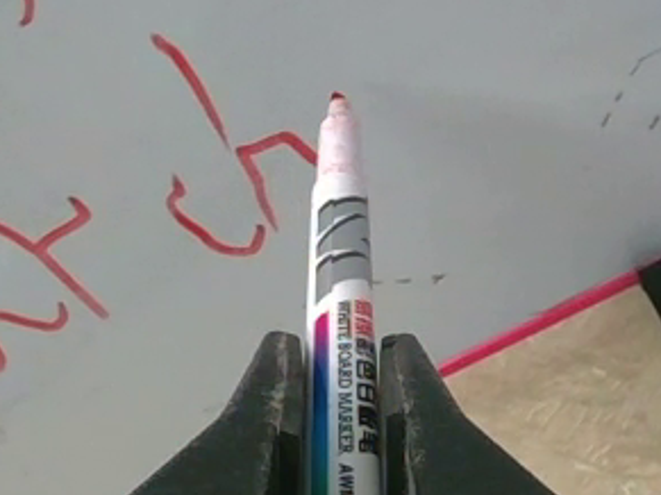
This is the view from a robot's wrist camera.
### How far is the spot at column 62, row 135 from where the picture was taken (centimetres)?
24.6 cm

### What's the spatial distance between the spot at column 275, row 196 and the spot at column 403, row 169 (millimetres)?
34 mm

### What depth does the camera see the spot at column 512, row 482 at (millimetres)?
101 mm

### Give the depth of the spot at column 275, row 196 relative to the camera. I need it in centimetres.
26.2 cm

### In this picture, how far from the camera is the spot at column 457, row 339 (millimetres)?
304 mm

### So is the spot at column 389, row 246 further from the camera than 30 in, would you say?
no

